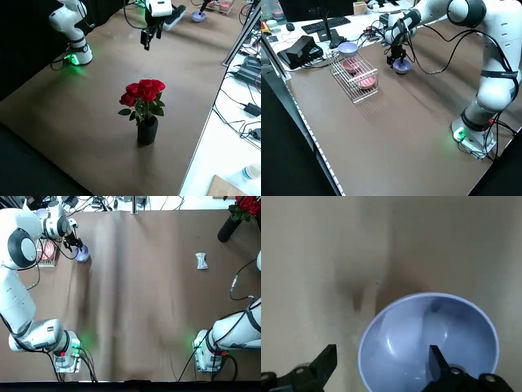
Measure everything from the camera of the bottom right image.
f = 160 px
* **the purple bowl at (400,326) left or right of hand:** Right
* **the purple bowl at (400,326) vert. offset from the gripper axis, wrist cam:** Up by 1.1 cm
* **TCP approach offset of the purple bowl at (400,326):** 3.4 cm
